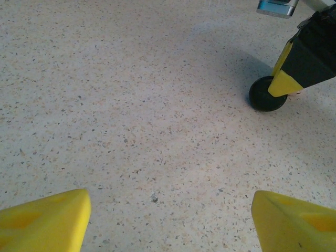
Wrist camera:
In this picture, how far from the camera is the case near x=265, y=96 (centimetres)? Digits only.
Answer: 28.0
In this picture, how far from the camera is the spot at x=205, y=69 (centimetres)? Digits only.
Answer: 32.8
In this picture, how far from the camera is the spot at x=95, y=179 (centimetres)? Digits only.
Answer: 20.4
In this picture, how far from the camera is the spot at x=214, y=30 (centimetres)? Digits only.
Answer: 39.8
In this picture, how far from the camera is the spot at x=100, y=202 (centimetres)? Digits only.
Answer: 19.3
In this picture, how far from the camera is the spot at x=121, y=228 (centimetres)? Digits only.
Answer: 18.4
